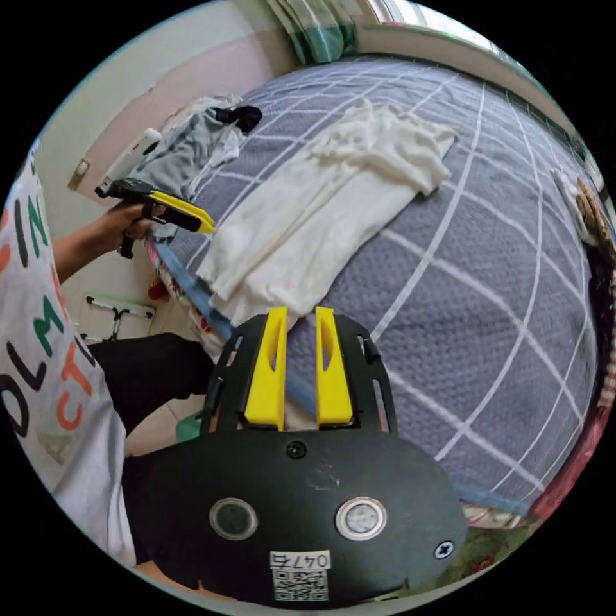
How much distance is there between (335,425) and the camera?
59 mm

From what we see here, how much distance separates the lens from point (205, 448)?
41 mm

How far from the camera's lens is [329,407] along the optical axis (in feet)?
0.205

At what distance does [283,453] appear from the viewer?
43 millimetres

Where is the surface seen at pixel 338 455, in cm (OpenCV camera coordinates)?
(0.8, 4.3, 4.3)

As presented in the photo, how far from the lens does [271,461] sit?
41 millimetres

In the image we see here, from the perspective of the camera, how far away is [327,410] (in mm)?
61

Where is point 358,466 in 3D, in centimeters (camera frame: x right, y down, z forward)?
(1.4, 4.6, 4.0)

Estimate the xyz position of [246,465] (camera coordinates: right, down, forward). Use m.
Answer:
(-0.019, 0.046, 0.039)

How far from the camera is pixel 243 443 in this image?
0.147ft

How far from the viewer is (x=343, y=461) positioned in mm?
41

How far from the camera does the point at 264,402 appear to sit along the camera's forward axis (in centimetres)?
6.4
